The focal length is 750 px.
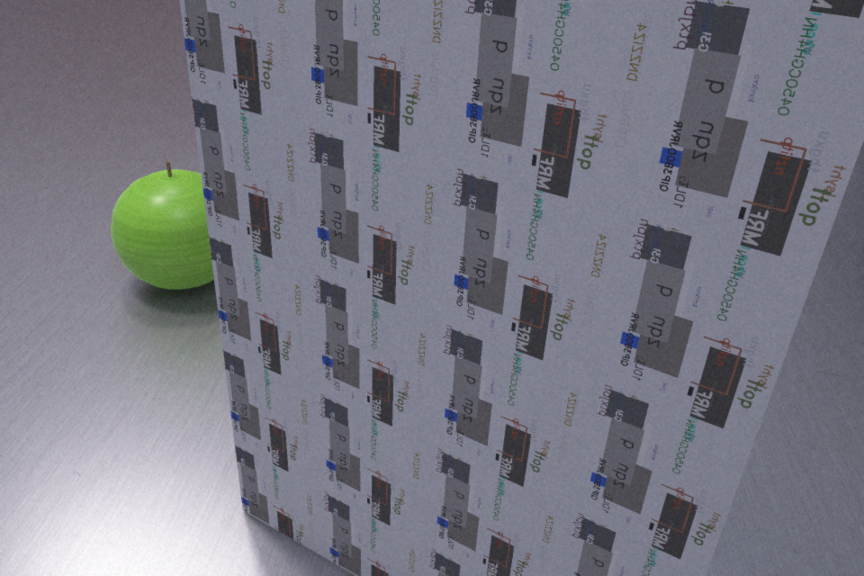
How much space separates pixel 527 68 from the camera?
178 mm

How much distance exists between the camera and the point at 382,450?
27.1 cm

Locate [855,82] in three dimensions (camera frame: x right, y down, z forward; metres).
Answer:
(0.082, -0.040, 0.144)

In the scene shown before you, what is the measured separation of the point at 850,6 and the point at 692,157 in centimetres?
4.1

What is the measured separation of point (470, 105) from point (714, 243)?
6.9cm

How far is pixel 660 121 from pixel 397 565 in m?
0.208

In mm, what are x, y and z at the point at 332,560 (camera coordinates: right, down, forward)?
(-43, 117, 322)

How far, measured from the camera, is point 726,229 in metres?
0.170

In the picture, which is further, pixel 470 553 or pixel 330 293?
pixel 470 553

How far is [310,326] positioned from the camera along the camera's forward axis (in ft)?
0.858

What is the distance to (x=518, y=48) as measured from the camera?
177mm

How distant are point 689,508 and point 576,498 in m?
0.035

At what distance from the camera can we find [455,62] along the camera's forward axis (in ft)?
0.615

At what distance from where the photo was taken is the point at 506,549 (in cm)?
25.8

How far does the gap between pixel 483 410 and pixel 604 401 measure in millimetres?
42

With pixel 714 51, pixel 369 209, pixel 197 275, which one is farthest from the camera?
pixel 197 275

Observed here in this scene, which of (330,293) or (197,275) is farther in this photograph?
(197,275)

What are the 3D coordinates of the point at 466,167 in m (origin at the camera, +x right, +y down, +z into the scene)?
(0.009, -0.032, 0.199)

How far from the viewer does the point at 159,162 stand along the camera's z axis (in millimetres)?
691

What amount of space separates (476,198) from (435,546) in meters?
0.144

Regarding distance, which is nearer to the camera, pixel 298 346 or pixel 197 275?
pixel 298 346

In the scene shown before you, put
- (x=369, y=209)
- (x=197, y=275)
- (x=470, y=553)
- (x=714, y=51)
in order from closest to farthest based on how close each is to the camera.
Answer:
(x=714, y=51) < (x=369, y=209) < (x=470, y=553) < (x=197, y=275)

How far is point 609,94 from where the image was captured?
170mm
